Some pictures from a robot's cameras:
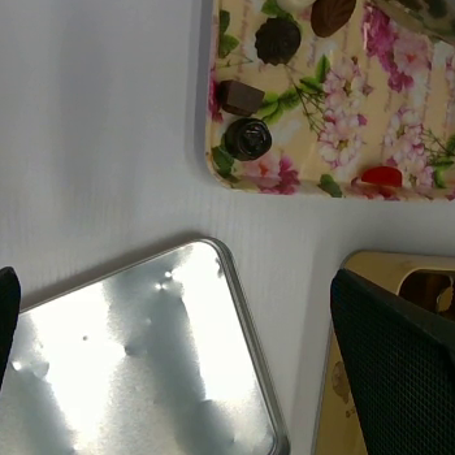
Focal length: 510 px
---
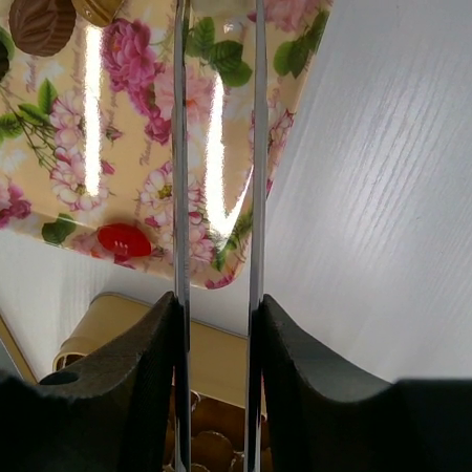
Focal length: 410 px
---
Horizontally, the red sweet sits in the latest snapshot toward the left.
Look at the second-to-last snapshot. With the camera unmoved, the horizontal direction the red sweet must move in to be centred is left.
